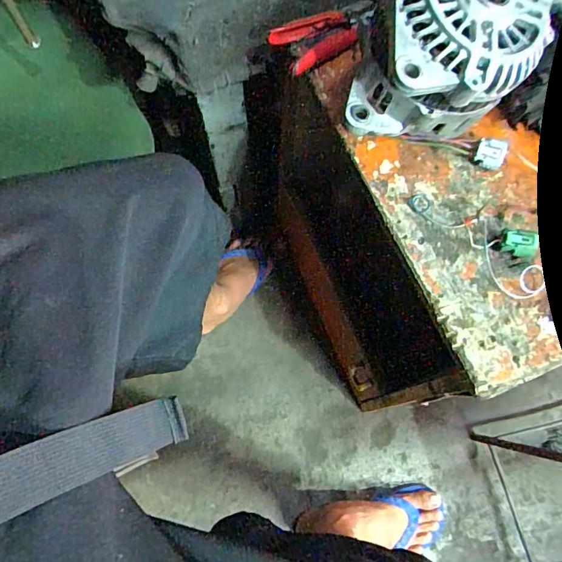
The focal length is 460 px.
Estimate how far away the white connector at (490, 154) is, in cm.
44.5
